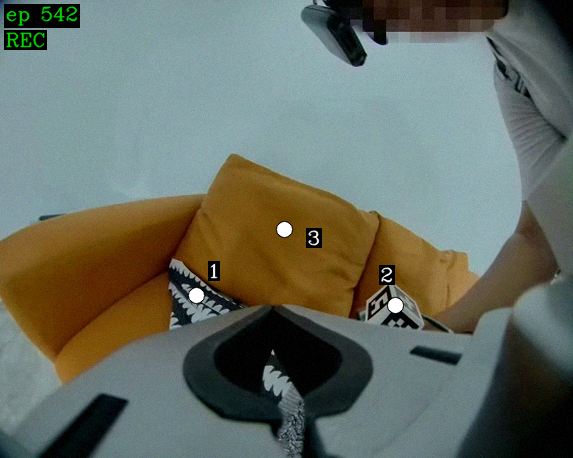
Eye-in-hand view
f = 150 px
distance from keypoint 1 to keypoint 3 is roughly 0.260 m
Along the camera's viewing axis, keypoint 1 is 0.303 m out.
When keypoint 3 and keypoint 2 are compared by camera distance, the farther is keypoint 3.
